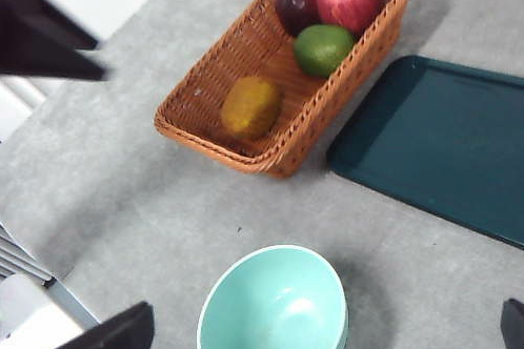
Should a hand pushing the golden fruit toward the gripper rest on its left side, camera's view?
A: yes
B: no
A
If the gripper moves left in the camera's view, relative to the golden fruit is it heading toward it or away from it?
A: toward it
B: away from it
A
